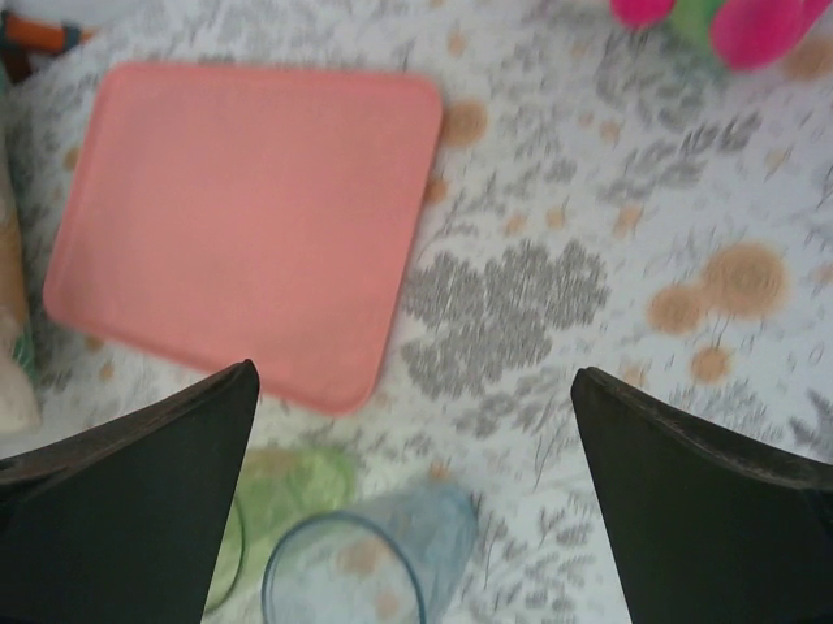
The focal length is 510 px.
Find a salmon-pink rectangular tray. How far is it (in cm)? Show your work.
Position in the image: (238, 226)
Endpoints: (201, 368), (279, 69)
Size in pixels = √((279 - 201)² + (368 - 69)²) = 309 px
Real size ≈ 27.2 cm
Depth = focal length × real size / size in pixels = 510 × 27.2 / 309 = 44.9 cm
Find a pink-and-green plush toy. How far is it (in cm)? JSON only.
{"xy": [750, 33], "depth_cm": 26.5}
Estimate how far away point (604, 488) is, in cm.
12.4
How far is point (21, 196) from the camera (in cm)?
55.7
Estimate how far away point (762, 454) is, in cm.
8.3
